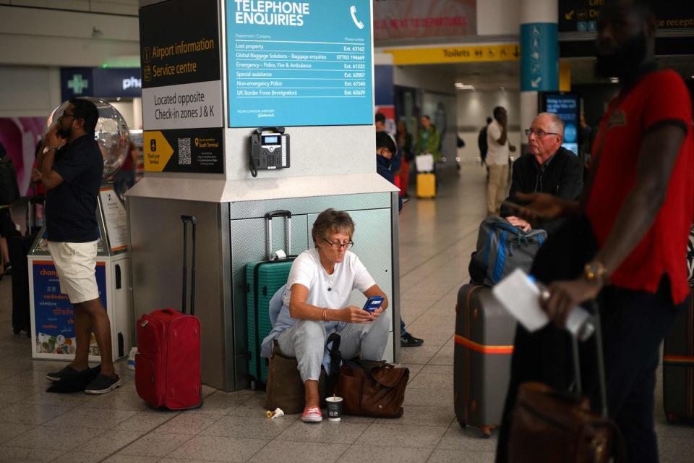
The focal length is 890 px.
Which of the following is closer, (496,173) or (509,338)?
(509,338)

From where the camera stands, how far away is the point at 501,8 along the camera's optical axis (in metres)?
18.0

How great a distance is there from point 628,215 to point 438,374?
10.9 ft

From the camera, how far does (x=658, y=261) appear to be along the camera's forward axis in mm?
2127

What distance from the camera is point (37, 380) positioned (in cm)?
536

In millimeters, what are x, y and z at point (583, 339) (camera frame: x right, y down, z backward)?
(549, 252, -2076)

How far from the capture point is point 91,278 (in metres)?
5.11

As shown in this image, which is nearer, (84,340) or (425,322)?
(84,340)

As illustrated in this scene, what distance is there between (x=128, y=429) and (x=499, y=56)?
1527cm

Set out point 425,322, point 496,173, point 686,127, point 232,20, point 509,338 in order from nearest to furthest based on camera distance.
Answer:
point 686,127, point 509,338, point 232,20, point 425,322, point 496,173

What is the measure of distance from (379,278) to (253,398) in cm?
111

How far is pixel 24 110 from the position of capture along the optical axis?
17281 millimetres

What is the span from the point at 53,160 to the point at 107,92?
42.8ft

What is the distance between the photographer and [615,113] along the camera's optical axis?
2232mm

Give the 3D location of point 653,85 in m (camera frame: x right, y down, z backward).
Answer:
(0.73, -0.35, -2.13)

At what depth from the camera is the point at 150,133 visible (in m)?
5.58

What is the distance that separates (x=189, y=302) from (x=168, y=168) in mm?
842

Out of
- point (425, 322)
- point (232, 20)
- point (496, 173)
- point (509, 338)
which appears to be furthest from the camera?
point (496, 173)

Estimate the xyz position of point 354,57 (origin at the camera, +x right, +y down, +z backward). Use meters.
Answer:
(0.05, -1.04, -5.32)

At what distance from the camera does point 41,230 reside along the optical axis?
5.96m

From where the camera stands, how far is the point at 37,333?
5.88 metres

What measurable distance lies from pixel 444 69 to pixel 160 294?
859 inches

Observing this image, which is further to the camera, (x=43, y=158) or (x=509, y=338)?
(x=43, y=158)
